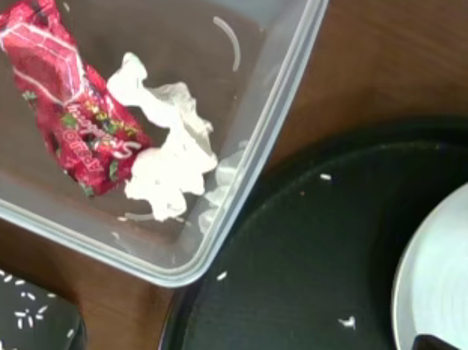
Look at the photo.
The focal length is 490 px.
the red foil wrapper, width
4.6cm
Please tell me how long the red foil wrapper is.
12.8cm
How far from the camera would you say the red foil wrapper is?
31.3cm
